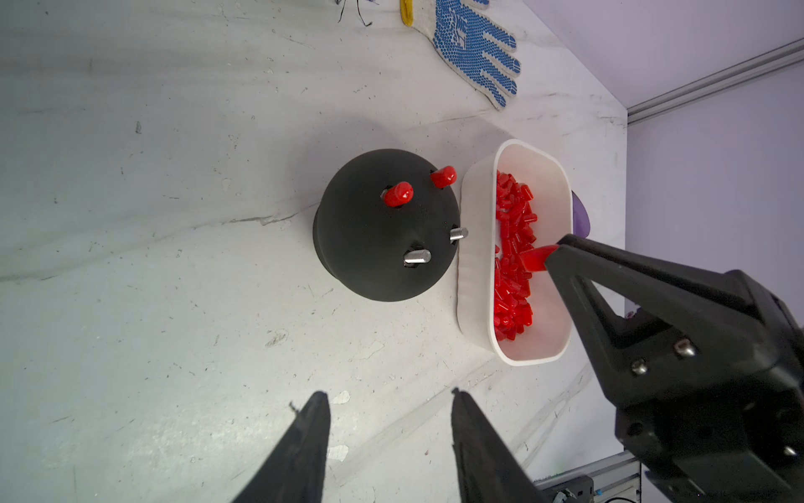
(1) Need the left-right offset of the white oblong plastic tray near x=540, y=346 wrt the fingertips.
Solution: Right: 19.0 centimeters.
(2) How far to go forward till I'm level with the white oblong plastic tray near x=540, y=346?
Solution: ~21.3 centimeters.
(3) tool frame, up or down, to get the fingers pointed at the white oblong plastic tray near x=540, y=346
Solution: Down.
